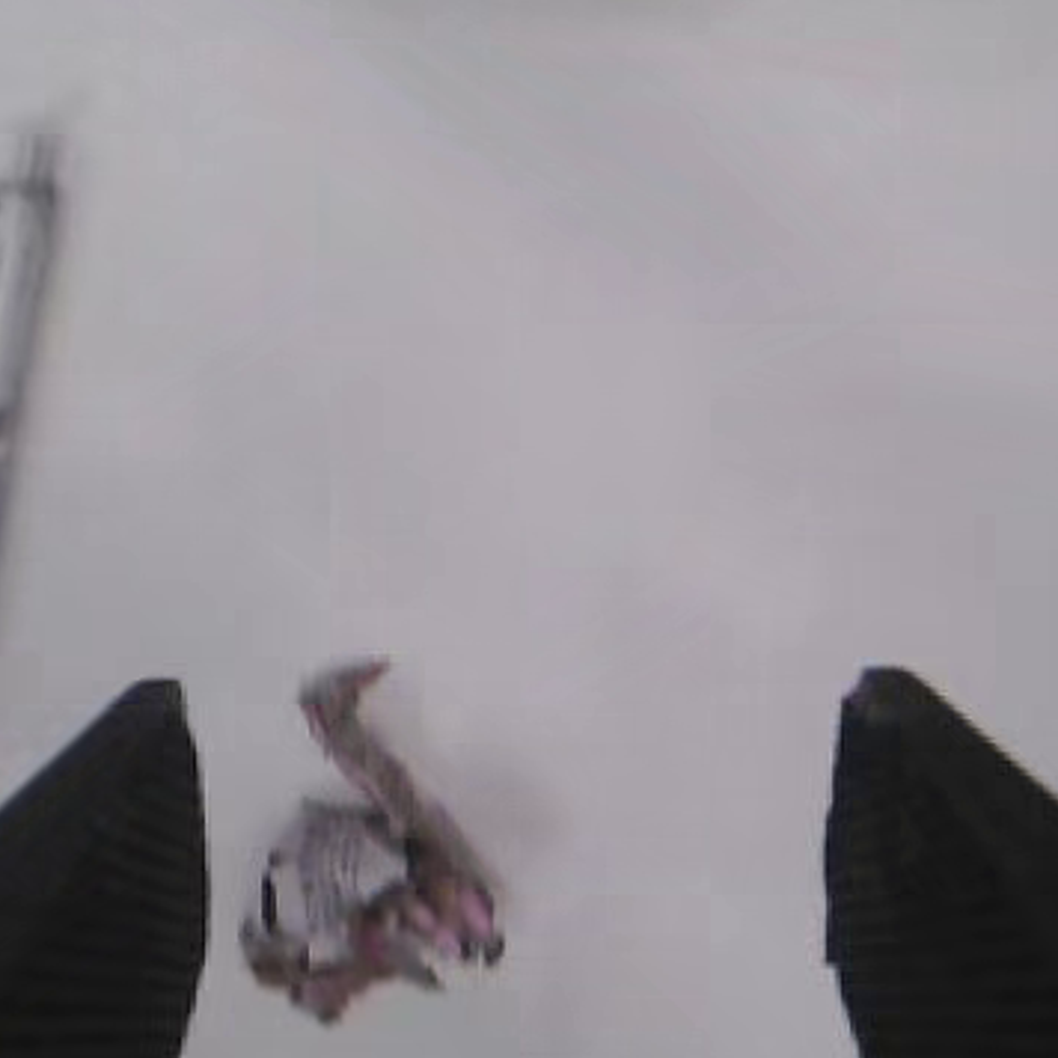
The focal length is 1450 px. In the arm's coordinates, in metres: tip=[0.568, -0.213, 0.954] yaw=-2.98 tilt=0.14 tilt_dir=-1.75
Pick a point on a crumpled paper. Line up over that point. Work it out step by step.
Crumpled paper: pixel (358, 869)
Going straight down, the gripper lands at: (457, 289)
Offset right in the picture ≈ -0.021 m
Offset up in the picture ≈ -0.111 m
Picture right, in the arm's axes = (cos(yaw), sin(yaw)) = (cos(-2.98), sin(-2.98)) = (-0.987, -0.161)
Picture up, in the arm's axes = (-sin(yaw), cos(yaw)) = (0.161, -0.987)
Move = offset right · picture right + offset up · picture up = -0.021 · (-0.987, -0.161) + (-0.111) · (0.161, -0.987) = (0.003, 0.113) m
Goal = tip + move = (0.568, -0.213) + (0.003, 0.113) = (0.571, -0.100) m
Length of the move = √(0.003² + 0.113²) = 0.113 m
Lined up before the move (within 0.02 m)? 0.113 ≥ 0.02, so no
